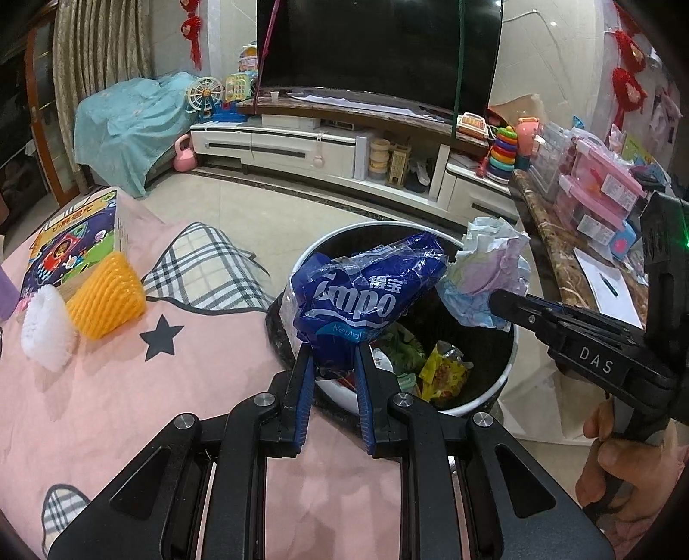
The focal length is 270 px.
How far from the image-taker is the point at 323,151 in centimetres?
113.6

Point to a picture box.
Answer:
(73, 237)

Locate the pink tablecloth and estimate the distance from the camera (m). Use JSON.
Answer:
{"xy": [129, 388], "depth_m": 0.160}

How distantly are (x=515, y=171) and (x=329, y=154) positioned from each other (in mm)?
813

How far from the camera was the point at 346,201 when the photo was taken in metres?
1.25

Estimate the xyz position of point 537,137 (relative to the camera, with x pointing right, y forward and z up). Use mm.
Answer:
(624, 531, 445)

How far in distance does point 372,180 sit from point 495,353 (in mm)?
1120

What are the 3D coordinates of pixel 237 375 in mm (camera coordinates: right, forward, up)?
(-70, 180, -68)

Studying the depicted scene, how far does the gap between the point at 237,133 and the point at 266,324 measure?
4.718 ft

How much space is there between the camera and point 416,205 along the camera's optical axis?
1.10m

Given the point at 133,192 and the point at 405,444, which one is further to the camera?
the point at 133,192

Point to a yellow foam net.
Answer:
(106, 295)

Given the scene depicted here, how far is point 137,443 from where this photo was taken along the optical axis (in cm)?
13.2

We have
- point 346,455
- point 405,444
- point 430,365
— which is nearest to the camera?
point 405,444

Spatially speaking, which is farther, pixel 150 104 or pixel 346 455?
pixel 150 104

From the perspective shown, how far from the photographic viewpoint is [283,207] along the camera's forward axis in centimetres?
121.9

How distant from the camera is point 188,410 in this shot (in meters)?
0.16

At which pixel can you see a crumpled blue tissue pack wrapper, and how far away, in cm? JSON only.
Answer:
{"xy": [366, 293], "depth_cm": 11.9}

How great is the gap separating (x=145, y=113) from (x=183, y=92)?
0.28m

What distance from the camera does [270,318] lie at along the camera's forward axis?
214 mm

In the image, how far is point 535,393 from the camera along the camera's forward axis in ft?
1.65

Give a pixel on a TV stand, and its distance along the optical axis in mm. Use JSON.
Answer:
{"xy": [302, 142], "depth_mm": 1144}

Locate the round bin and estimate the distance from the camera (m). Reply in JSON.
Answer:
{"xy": [505, 368], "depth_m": 0.159}
